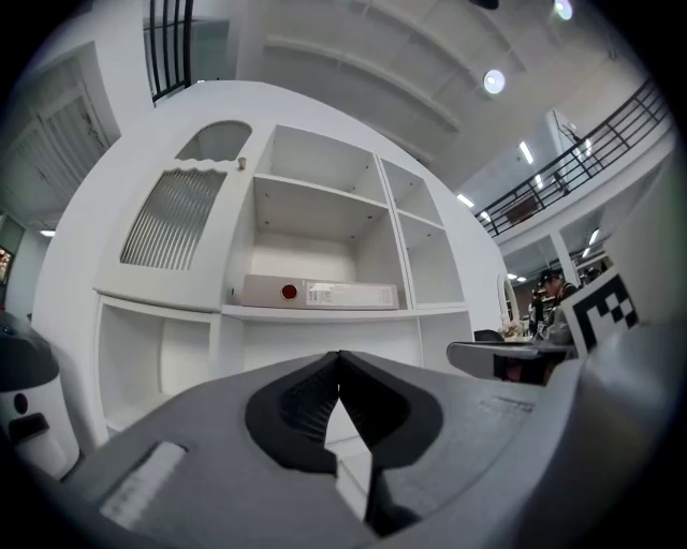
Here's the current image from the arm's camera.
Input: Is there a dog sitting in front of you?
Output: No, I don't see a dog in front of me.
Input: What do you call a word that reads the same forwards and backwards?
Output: A palindrome
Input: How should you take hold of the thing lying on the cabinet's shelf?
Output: Grip it firmly across its narrow side and slide it out slowly, keeping it level so it doesn't tip or scrape the shelf.
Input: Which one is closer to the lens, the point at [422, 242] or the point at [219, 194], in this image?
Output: the point at [219, 194]
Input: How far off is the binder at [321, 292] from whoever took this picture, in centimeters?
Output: about 30.4cm
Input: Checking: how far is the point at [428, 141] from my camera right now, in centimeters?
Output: about 379.6cm
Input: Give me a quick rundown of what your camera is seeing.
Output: I'm facing a white cabinet with open compartments and a ribbed panel in its door, with my dark gripper tips in front. The room around it has a high ceiling, bright lights and an upper level with black railings. A black-and-white square marker is off to the right.
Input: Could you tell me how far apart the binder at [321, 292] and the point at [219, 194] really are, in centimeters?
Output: about 29.9cm
